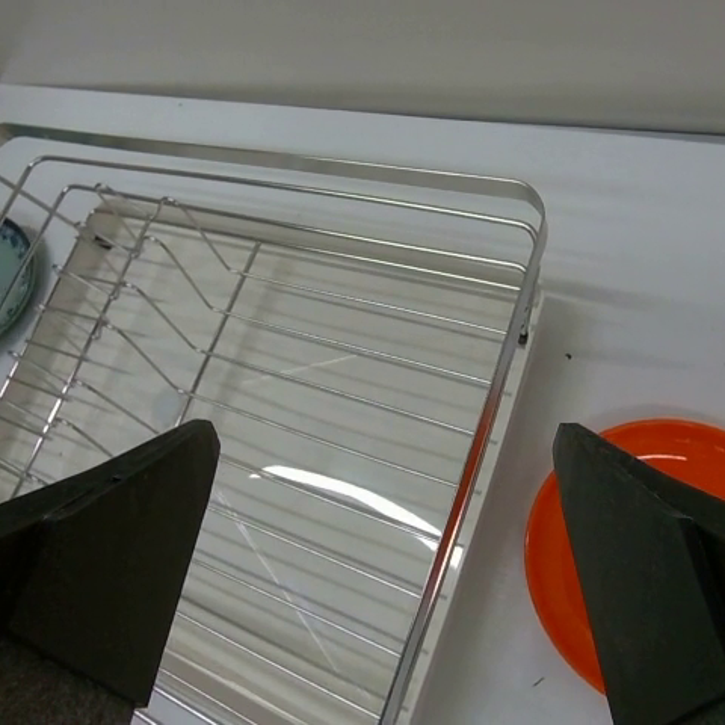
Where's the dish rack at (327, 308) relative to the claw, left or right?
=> left
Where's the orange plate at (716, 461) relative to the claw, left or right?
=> right
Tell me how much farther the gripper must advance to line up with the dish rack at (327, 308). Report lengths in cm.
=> roughly 21.0cm
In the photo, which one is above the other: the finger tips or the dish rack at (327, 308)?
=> the dish rack at (327, 308)
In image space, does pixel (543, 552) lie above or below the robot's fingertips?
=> below
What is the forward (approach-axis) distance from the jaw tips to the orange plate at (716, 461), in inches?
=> roughly 3.2in
